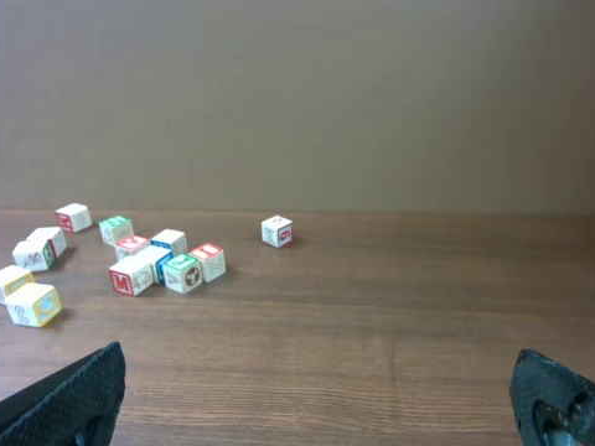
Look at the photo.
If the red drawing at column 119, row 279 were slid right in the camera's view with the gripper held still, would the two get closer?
Yes

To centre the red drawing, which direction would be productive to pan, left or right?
Left

